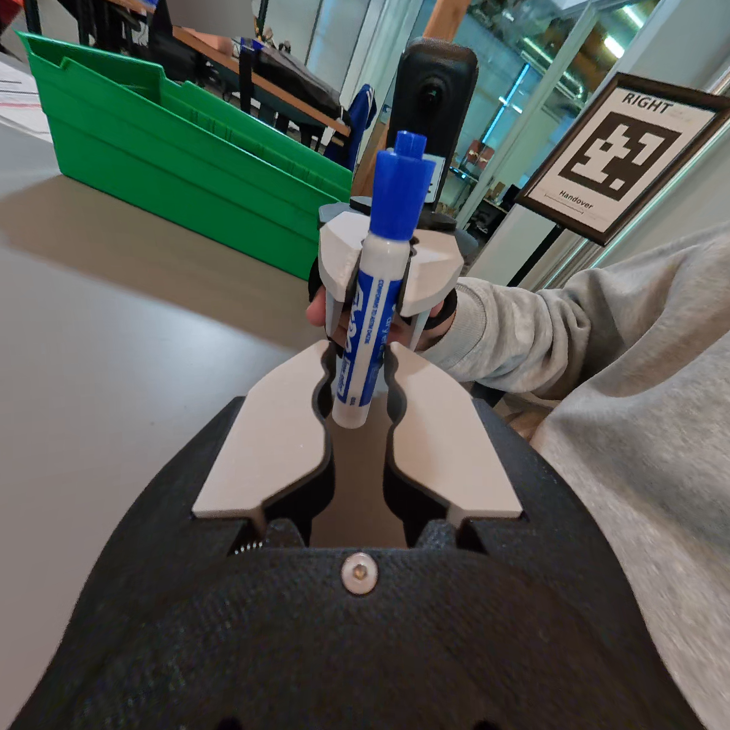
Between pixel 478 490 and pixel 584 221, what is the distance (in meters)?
0.864

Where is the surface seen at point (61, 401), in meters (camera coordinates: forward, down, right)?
(0.162, 0.019, -0.161)

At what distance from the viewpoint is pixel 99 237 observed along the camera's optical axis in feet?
0.873

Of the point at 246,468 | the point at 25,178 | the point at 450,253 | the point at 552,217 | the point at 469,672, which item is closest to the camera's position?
the point at 469,672

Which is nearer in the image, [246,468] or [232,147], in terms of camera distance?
[246,468]

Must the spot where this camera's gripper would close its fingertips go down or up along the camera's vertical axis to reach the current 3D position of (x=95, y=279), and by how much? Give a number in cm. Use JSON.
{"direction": "up", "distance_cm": 5.5}

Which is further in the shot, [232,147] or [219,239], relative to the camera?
[219,239]

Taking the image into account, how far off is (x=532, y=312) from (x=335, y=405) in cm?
26.8

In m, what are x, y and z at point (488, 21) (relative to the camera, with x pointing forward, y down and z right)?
(4.276, -4.790, 1.728)

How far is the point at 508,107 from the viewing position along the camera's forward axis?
4.579 m

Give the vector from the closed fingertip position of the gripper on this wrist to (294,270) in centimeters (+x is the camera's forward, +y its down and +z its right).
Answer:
(22.4, -10.4, -8.3)

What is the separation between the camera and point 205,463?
7.3cm

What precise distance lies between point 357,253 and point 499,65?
658.2 centimetres

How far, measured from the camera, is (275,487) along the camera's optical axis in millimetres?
68

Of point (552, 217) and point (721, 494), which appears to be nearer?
point (721, 494)

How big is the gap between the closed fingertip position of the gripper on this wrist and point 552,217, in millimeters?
817

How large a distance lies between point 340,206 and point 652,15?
3.477 metres

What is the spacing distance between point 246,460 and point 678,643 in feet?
0.875

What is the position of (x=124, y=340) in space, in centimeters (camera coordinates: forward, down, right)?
(20.5, -1.6, -16.1)

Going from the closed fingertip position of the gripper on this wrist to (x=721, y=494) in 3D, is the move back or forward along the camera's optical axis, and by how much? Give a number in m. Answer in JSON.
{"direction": "forward", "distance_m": 0.043}

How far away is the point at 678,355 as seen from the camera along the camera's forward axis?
259 millimetres

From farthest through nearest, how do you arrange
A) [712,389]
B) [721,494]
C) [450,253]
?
[712,389] → [721,494] → [450,253]

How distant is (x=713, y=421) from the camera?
205mm

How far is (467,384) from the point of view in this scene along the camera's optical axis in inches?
18.50

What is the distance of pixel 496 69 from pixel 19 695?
6.737 meters

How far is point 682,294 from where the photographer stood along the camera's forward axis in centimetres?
25.3

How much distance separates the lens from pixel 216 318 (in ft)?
0.850
